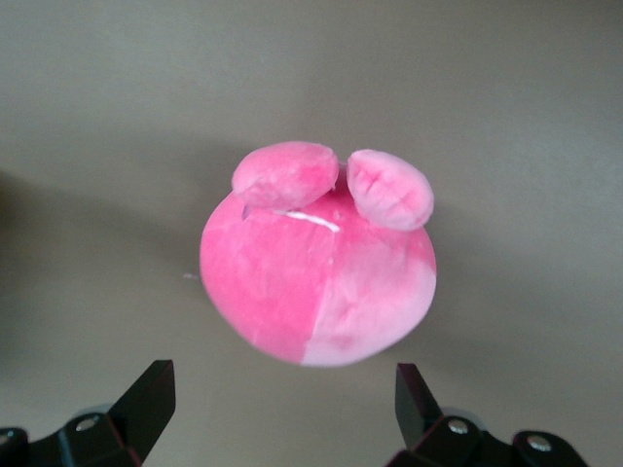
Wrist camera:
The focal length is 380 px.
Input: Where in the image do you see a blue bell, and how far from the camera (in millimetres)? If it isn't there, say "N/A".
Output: N/A
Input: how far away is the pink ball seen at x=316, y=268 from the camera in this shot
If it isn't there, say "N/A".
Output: 234 millimeters
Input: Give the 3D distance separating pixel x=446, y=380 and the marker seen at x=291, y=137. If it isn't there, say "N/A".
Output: N/A
